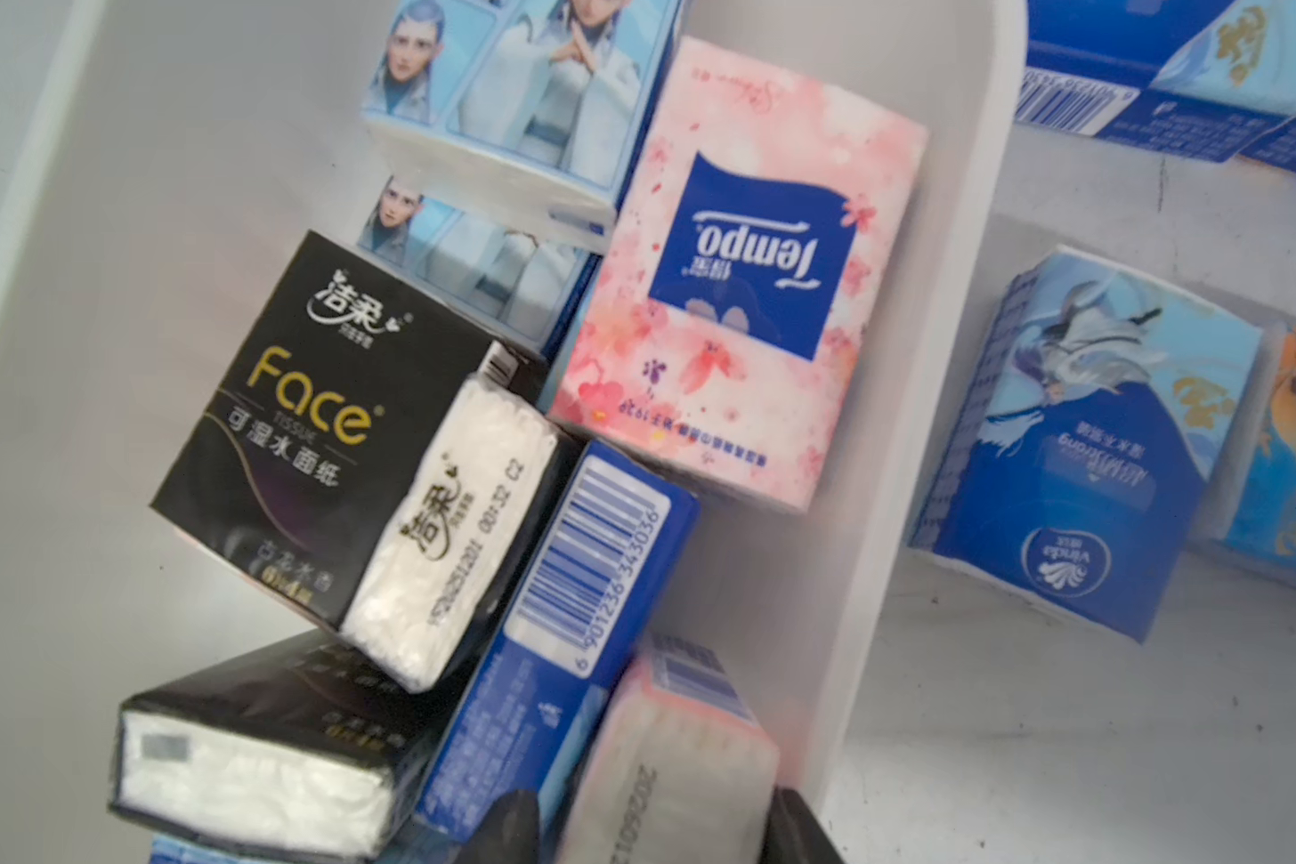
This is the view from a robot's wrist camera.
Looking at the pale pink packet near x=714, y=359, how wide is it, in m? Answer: Something like 0.050 metres.
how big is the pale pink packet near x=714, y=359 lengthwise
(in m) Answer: 0.074 metres or so.
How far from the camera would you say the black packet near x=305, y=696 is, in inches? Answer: Close to 4.5 inches.
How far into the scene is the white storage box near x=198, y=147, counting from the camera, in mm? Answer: Around 130 millimetres.
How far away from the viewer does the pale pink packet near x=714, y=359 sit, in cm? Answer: The camera is 11.2 centimetres from the pale pink packet near x=714, y=359.
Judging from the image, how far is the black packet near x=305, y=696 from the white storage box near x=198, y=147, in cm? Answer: I'd say 11.2 centimetres.
